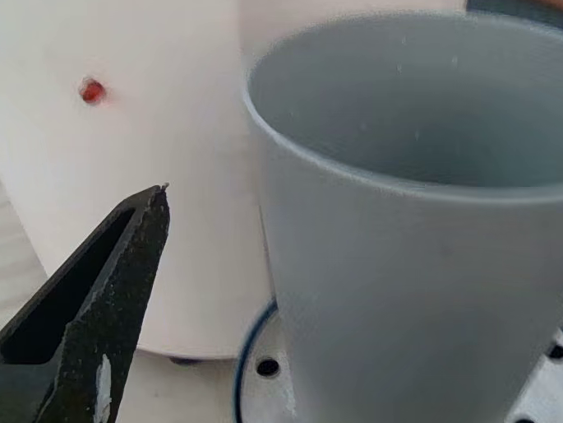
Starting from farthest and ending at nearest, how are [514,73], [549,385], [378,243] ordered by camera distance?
[549,385]
[514,73]
[378,243]

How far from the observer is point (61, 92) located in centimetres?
15.7

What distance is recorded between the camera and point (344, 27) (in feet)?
0.403

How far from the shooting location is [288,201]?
0.088m

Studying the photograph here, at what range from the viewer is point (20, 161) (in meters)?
0.188

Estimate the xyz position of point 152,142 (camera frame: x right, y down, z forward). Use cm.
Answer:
(-3.7, -2.0, 15.9)

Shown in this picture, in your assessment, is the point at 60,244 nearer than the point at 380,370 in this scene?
No

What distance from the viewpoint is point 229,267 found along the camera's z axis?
189 mm

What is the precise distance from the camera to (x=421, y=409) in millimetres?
110

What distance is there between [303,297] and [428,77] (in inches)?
2.54

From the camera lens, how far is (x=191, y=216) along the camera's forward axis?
6.88 inches

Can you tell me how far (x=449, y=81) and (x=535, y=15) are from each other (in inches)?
43.70

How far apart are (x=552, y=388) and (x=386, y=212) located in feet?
0.417

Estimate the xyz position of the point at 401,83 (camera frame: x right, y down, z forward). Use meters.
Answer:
(0.029, -0.031, 0.131)

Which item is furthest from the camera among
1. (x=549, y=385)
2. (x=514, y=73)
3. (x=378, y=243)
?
(x=549, y=385)

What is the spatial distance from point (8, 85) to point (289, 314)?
113 mm

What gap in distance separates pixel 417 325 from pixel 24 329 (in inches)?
2.47

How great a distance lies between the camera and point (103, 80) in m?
0.150

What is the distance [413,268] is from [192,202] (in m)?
0.103

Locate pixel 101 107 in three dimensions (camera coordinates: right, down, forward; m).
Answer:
(-0.050, -0.029, 0.156)

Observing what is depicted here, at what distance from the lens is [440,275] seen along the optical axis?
8.0 centimetres

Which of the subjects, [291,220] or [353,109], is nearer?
[291,220]

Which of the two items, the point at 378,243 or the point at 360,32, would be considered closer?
the point at 378,243
